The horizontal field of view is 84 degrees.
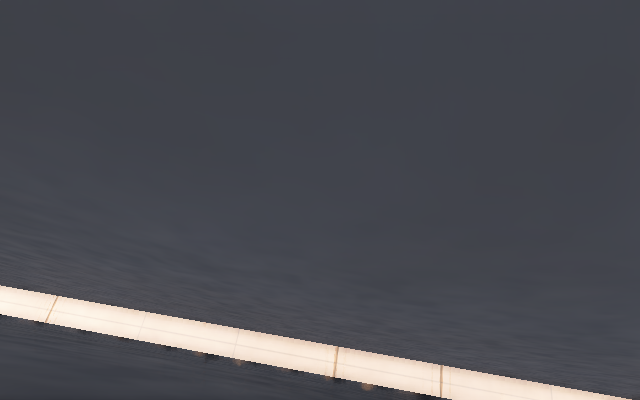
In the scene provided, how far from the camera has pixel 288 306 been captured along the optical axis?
643 mm

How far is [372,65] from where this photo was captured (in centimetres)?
11.6

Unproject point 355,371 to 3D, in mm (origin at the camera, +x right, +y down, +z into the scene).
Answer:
(136, 656, 1365)

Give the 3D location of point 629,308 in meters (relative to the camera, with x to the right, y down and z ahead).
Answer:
(0.267, 0.093, 0.307)

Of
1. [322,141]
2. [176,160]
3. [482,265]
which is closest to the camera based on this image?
[322,141]

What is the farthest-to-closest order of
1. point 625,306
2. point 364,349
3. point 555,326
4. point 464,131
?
1. point 364,349
2. point 555,326
3. point 625,306
4. point 464,131

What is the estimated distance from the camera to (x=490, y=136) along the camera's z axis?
0.452ft

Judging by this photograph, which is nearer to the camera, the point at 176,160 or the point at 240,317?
the point at 176,160

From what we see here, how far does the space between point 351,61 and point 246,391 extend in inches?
7.56

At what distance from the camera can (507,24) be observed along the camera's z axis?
0.315ft

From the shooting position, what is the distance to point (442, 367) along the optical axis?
1364 millimetres

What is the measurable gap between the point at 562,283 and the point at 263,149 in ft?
0.841

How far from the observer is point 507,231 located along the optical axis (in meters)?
0.211

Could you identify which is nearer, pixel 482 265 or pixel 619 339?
pixel 482 265

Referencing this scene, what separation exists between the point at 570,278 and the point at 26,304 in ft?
6.302

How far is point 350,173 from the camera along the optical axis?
18.1 centimetres

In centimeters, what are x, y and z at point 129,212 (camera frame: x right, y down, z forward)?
(-16.1, 1.1, 30.1)

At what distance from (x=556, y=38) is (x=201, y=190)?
20.0cm

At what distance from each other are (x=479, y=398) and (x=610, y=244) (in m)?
1.385

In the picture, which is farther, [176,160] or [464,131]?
[176,160]

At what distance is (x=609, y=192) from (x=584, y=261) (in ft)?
0.316

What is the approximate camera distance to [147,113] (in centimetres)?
16.3

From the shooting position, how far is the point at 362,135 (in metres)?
0.151
